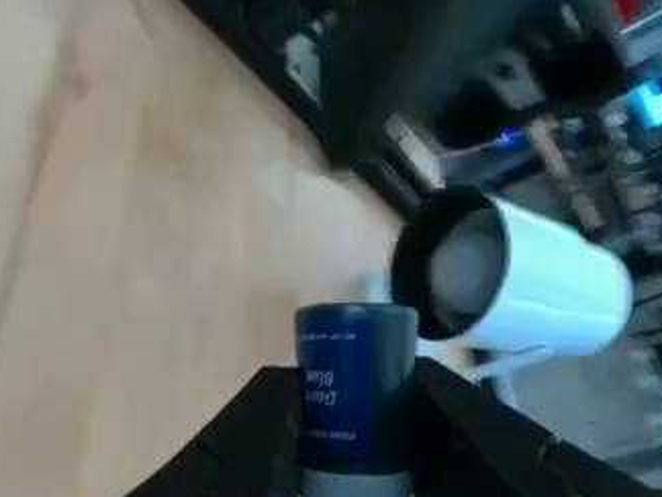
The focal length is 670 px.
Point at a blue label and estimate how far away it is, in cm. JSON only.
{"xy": [336, 338], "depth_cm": 9.3}
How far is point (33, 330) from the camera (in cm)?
26.7
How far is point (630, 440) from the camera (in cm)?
344.7
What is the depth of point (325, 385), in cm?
9.3
